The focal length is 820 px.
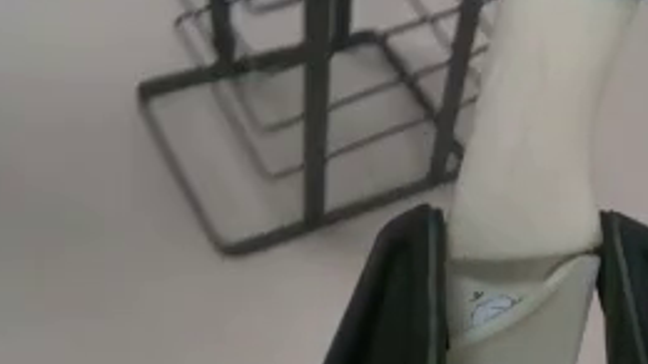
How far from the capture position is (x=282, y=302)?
0.422 meters

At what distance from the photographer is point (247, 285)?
42.7cm

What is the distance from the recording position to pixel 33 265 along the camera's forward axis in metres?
0.424

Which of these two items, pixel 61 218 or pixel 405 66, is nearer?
pixel 61 218

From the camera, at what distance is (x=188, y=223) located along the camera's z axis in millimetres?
448

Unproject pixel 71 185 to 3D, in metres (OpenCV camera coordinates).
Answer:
(-0.130, 0.003, 0.457)

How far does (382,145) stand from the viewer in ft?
1.627

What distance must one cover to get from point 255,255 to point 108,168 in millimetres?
95

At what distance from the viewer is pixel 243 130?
0.493m

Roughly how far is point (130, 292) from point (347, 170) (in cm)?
13.8

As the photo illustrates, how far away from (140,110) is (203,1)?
0.106m

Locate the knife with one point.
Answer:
(524,138)

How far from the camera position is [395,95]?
0.526m

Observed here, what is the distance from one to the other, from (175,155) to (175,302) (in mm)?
96

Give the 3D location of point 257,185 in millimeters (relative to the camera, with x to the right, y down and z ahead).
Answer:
(-35, 3, 468)

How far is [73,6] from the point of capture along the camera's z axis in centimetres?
54.8
